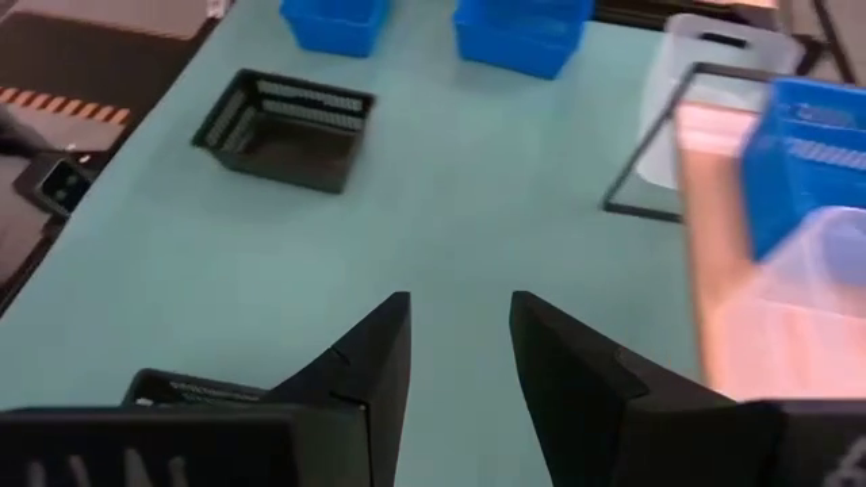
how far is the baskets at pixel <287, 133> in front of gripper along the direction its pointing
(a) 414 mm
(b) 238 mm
(a)

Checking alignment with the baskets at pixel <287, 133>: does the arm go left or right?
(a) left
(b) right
(a)

